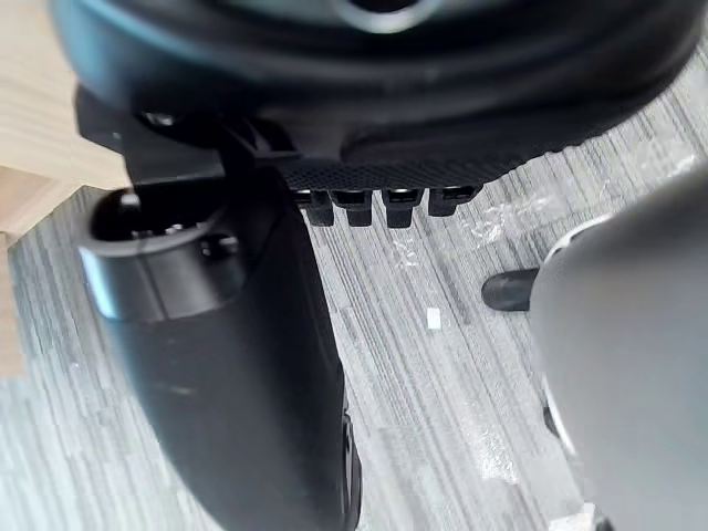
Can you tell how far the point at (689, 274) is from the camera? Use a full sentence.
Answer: From where the picture was taken, the point at (689, 274) is about 6.2 cm away.
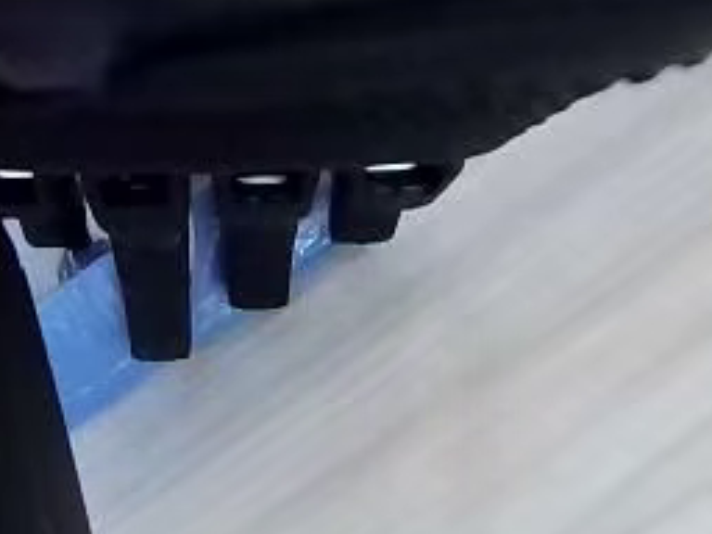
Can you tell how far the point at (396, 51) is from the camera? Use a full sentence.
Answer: From where the picture was taken, the point at (396, 51) is about 5.9 cm away.
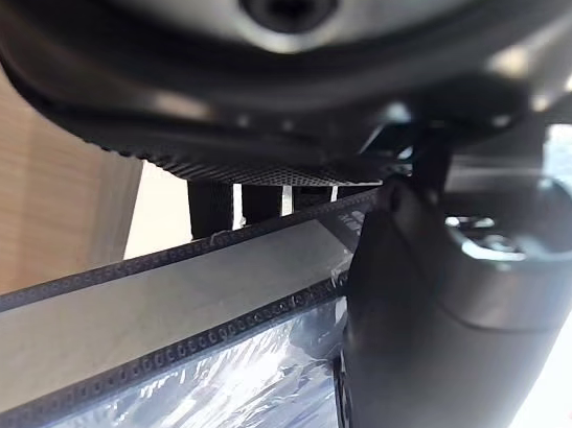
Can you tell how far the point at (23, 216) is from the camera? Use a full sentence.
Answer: From where the picture was taken, the point at (23, 216) is about 51.8 cm away.
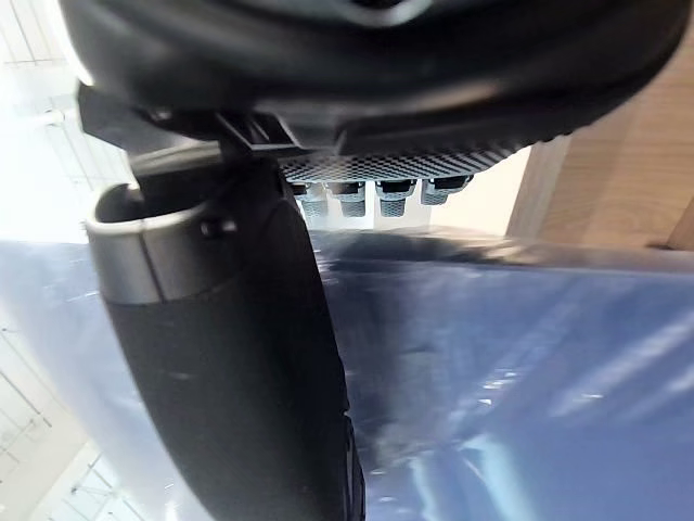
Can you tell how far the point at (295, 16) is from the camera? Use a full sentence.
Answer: From where the picture was taken, the point at (295, 16) is about 4.3 cm away.
